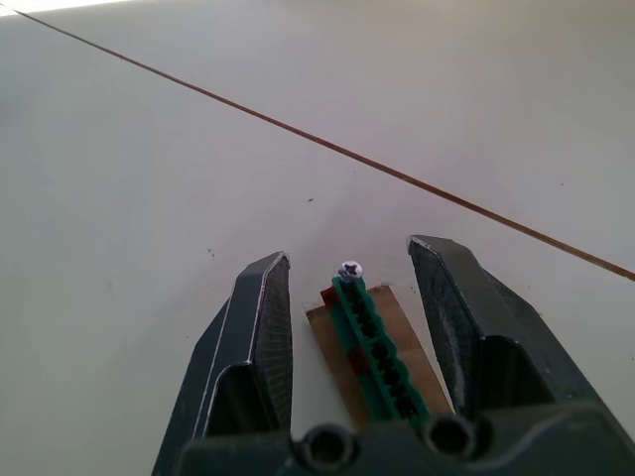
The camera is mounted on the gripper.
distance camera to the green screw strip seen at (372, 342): 0.098 m
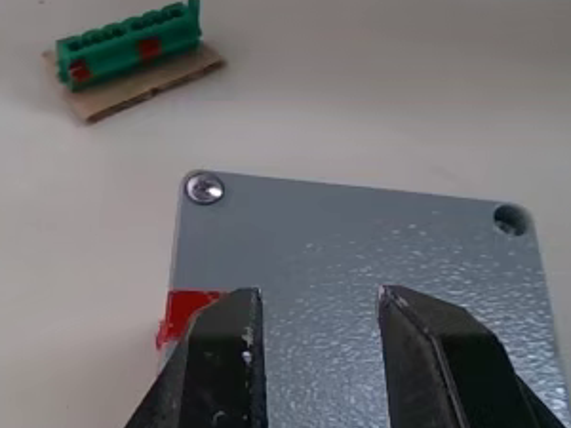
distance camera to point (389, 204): 0.155 m
